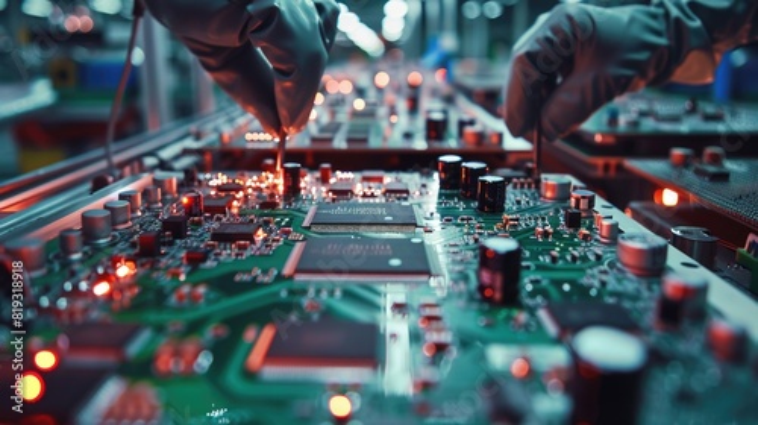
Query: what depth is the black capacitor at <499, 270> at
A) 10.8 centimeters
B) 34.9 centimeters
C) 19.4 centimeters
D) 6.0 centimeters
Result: B) 34.9 centimeters
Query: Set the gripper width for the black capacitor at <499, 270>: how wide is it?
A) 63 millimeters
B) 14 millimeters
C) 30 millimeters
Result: B) 14 millimeters
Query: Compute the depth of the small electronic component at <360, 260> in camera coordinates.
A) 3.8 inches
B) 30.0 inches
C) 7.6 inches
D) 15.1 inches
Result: D) 15.1 inches
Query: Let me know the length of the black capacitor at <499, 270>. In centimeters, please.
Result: 2.3 centimeters
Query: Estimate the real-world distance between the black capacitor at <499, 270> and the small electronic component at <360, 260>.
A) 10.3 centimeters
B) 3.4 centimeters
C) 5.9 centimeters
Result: C) 5.9 centimeters
